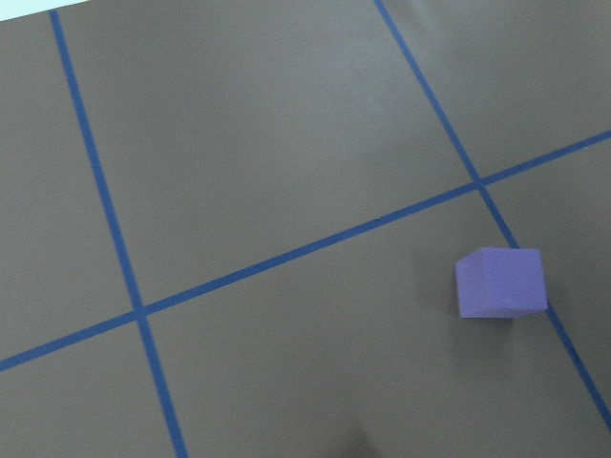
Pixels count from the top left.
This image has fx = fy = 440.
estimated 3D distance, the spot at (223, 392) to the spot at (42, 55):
17.3 inches
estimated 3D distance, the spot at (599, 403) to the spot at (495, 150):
11.8 inches
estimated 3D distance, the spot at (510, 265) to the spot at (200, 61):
16.5 inches
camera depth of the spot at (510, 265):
17.0 inches
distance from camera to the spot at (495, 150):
21.4 inches
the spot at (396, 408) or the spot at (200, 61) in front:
the spot at (396, 408)
